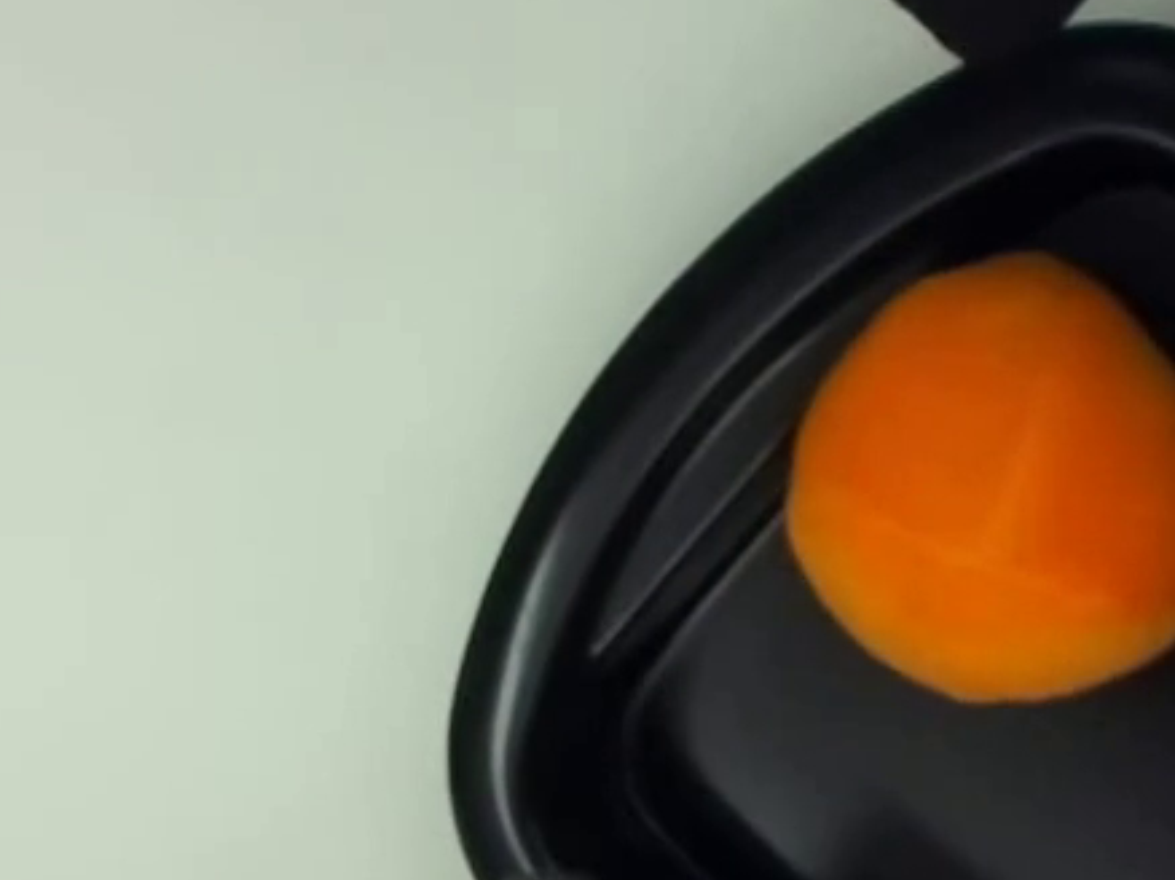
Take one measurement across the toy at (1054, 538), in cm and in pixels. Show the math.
Physical size: about 5.7 cm
Opposite edges: (855, 339), (1168, 652)
Size in the image = sqrt((1168 - 855)^2 + (652 - 339)^2) = 443 px
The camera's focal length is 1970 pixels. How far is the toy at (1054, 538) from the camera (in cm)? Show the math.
Distance from the camera = focal length * physical size / size in the image = 1970 * 5.7 / 443 = 25.3 cm
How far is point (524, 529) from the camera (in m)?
0.272
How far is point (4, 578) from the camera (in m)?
0.341
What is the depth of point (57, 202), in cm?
32.8
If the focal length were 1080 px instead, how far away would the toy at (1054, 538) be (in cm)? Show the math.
Distance from the camera = focal length * physical size / size in the image = 1080 * 5.7 / 443 = 13.9 cm
